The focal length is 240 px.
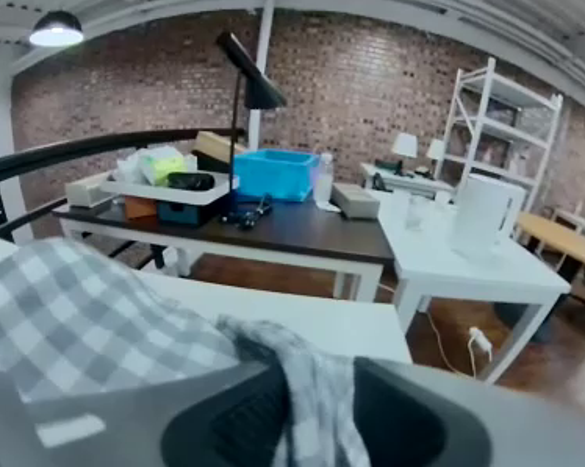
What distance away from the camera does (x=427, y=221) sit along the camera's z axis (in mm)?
806

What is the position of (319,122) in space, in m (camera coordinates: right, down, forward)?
(0.277, -1.229, 2.467)

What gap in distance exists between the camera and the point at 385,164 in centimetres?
205.0

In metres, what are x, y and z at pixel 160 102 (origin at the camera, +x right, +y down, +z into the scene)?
(-1.714, -1.658, 2.674)

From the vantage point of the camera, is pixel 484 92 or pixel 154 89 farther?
pixel 154 89

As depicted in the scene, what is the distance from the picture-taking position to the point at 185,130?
63.34 inches

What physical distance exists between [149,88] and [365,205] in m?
3.33

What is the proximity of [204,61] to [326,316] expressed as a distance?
10.415 ft

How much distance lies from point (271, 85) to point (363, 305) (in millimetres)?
650

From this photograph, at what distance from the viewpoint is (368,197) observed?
0.80 metres

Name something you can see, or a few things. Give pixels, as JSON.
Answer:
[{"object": "checked pillowcase", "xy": [310, 466]}]

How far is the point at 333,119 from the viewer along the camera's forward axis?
95.46 inches

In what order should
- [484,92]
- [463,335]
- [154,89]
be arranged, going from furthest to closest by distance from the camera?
[154,89]
[484,92]
[463,335]

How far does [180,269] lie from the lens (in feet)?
5.42

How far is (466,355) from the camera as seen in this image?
41.04 inches

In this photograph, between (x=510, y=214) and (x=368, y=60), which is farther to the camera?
(x=368, y=60)

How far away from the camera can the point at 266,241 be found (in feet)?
1.98

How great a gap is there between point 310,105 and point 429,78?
1.35m
